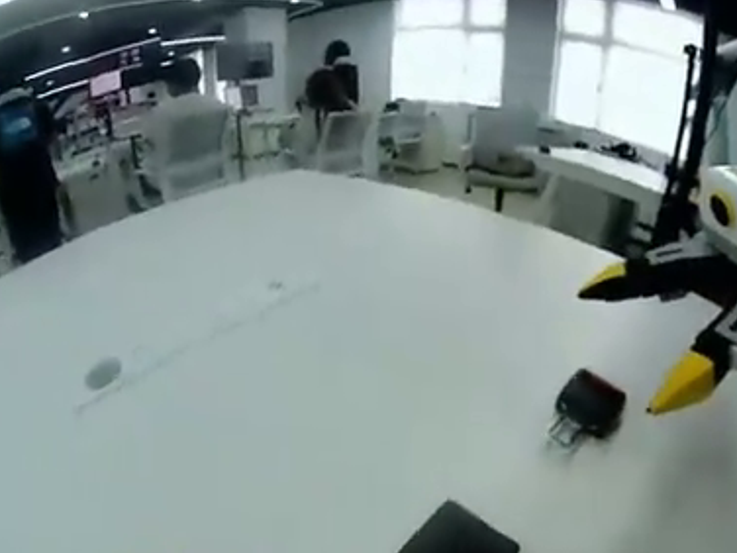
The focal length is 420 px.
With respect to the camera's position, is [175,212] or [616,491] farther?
[175,212]

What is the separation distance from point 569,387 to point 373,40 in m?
6.003

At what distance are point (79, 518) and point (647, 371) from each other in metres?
0.496

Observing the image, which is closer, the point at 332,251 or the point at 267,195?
the point at 332,251

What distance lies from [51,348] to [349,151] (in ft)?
9.732

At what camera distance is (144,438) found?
25.7cm

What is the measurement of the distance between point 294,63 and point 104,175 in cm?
399.8

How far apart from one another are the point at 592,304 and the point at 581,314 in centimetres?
3.8

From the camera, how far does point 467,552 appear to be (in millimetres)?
160

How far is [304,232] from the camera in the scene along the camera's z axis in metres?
0.636

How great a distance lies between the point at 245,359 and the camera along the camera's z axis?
34.3cm

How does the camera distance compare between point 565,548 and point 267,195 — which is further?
point 267,195

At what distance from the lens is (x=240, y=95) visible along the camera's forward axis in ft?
13.339

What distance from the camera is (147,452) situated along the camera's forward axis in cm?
24.5

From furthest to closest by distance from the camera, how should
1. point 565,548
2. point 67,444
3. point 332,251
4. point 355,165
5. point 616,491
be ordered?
point 355,165
point 332,251
point 67,444
point 616,491
point 565,548

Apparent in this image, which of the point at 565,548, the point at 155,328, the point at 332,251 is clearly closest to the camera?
the point at 565,548

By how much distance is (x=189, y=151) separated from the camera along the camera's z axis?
2121 millimetres

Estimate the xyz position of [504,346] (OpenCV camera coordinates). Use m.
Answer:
(0.126, 0.061, 0.366)

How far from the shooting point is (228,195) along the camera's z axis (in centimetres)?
89.3

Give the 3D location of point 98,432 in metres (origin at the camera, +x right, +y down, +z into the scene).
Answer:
(-0.214, 0.108, 0.260)

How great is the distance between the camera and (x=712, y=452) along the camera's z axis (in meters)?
0.239

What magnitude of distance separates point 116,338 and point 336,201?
0.508 m

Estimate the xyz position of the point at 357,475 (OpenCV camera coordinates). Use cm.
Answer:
(-0.7, 12.2, 23.5)
